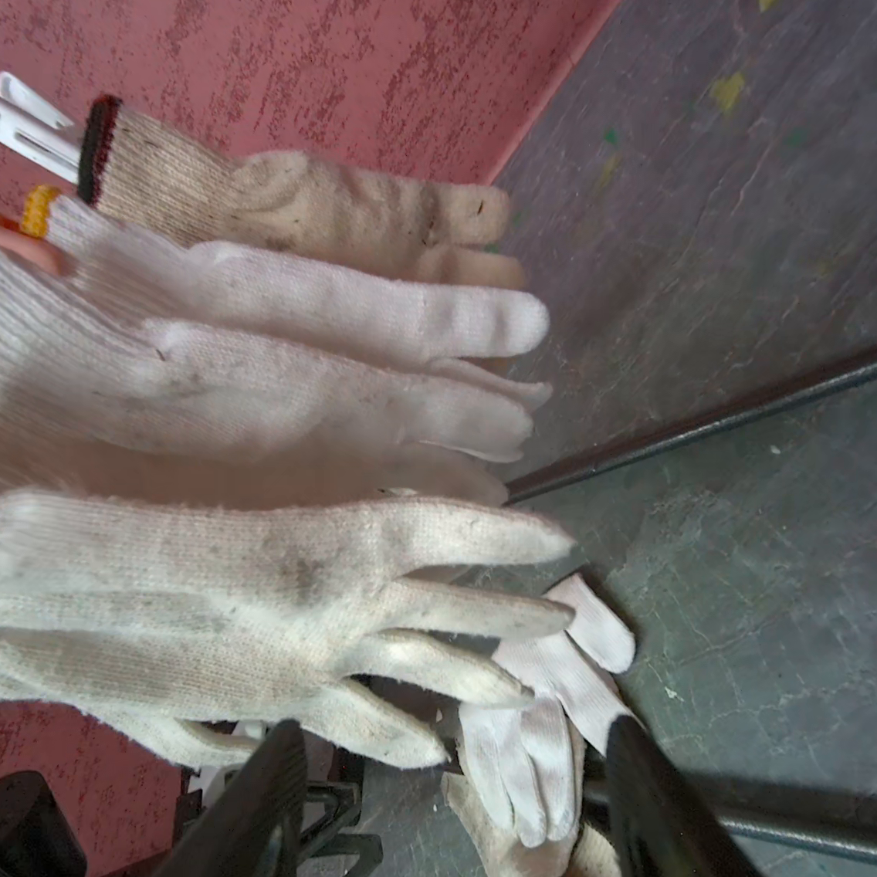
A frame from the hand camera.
Sweeping your eyes across the image from left to right, which do you reach first, the dirty cream glove @ (272, 217) or the white glove @ (525, 754)? the dirty cream glove
Is the pixel column number of the dirty cream glove @ (272, 217) lower than that of the image's centre column? yes
Which of the white glove @ (525, 754) or the dirty cream glove @ (272, 217) could a straight wire from the camera reach only using the longer length? the white glove
